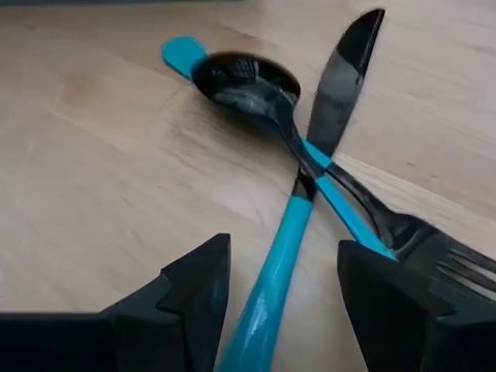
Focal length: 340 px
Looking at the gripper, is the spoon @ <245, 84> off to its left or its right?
left

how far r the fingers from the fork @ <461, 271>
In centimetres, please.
6.3

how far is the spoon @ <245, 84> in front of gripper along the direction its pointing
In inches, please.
2.3

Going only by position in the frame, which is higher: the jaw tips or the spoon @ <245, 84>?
the spoon @ <245, 84>

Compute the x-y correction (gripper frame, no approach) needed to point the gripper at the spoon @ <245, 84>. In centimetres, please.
left: 1.5, then up: 4.7

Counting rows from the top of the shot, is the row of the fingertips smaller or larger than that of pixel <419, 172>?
larger

